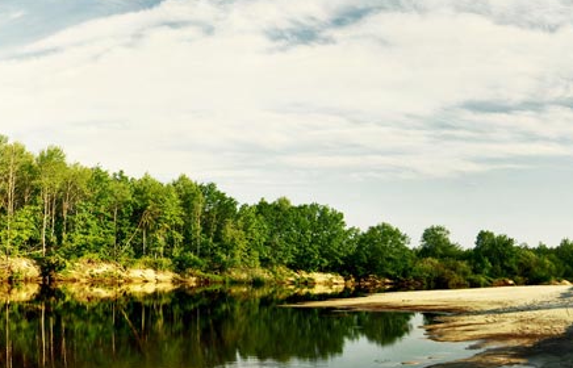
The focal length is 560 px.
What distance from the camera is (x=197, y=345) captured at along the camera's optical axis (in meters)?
29.8

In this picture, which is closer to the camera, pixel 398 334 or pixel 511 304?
pixel 398 334

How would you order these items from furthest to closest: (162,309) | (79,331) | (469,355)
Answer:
(162,309) > (79,331) > (469,355)

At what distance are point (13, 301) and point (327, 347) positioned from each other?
36.6 meters

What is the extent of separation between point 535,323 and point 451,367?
15613 millimetres

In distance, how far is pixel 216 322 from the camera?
41.3m

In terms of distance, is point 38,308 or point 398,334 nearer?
point 398,334

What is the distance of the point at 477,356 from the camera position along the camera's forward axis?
80.0 feet

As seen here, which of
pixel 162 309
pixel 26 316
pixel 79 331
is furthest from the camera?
pixel 162 309

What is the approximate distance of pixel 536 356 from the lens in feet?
77.8

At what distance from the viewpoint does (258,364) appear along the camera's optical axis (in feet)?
79.3

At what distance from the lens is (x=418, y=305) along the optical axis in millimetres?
58229

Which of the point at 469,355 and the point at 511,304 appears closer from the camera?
the point at 469,355

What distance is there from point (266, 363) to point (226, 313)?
25038mm

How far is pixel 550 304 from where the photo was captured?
4697cm

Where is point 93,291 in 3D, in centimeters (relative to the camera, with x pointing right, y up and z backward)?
(-2658, -1481, -7404)

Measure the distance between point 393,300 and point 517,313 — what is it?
24531 mm

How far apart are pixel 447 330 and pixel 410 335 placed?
10.3ft

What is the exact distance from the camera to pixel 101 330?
3375 cm

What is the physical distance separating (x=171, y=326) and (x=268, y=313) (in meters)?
14.1

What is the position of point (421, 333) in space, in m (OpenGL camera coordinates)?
(8.47, -9.54, -35.69)

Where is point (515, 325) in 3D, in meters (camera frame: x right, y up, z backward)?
(13.99, -8.79, -35.19)

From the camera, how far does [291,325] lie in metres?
40.6
